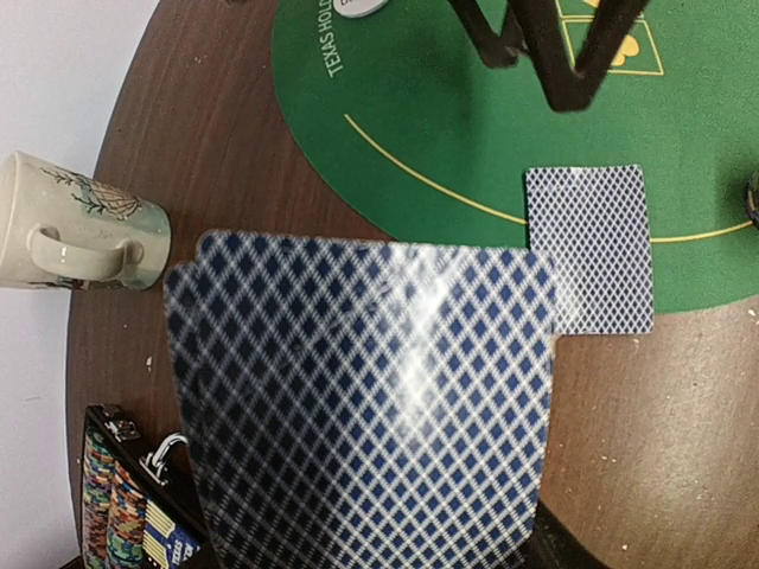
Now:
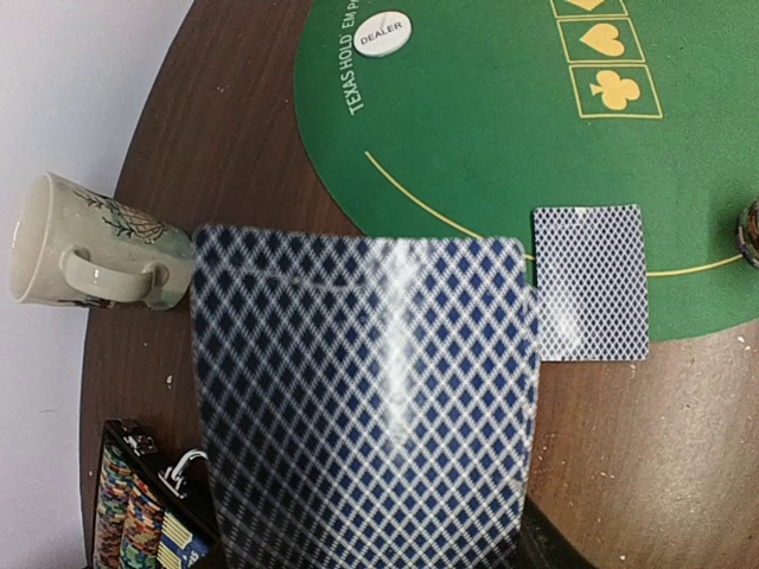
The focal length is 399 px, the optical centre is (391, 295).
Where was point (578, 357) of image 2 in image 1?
[576, 330]
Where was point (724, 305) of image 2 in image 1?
[733, 275]
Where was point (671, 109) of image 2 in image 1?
[673, 66]
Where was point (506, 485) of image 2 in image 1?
moved
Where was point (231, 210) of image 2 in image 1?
[208, 181]
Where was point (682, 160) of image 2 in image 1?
[686, 119]
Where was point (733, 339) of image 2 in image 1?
[743, 312]
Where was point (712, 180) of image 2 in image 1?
[718, 142]
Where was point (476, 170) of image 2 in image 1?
[462, 129]
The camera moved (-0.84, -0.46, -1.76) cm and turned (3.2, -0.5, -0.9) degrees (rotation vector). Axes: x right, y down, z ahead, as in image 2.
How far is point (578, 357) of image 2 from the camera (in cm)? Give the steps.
Same point in image 1: (576, 330)
Lens distortion: too large to triangulate
Depth ≈ 19.5 cm
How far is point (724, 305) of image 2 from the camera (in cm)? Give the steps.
Same point in image 1: (733, 275)
Lens distortion: too large to triangulate
Depth ≈ 17.0 cm
